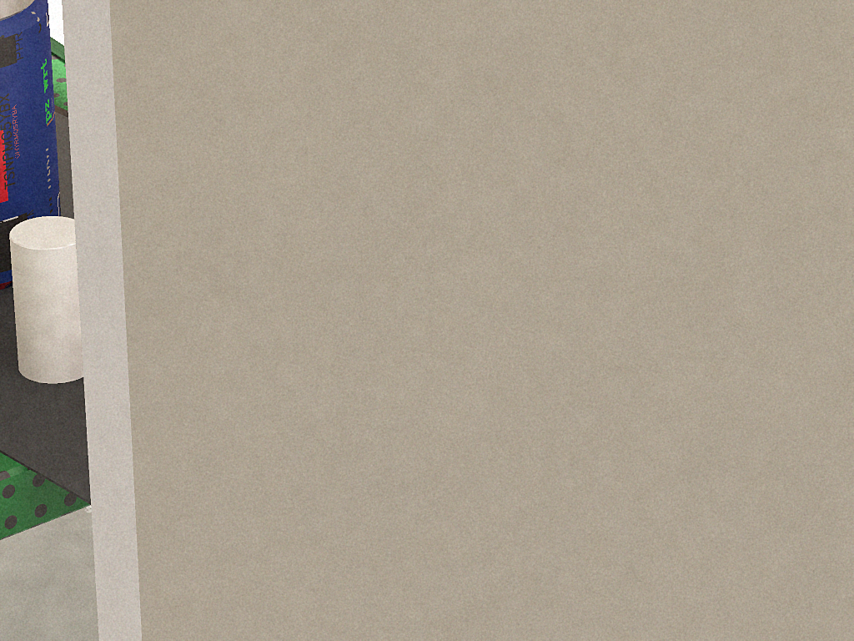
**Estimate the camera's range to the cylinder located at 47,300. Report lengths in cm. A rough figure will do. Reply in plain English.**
120 centimetres, roughly.

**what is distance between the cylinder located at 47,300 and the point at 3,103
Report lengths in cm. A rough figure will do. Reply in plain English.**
Best guess: 10 centimetres.

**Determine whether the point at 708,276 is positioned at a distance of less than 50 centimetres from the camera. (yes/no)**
No

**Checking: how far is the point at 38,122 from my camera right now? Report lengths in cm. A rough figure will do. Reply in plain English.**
About 127 centimetres.

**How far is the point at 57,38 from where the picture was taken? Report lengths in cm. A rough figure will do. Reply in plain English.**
The point at 57,38 sits about 152 centimetres away.

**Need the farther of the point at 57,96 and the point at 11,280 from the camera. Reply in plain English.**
The point at 57,96 is the farther one.

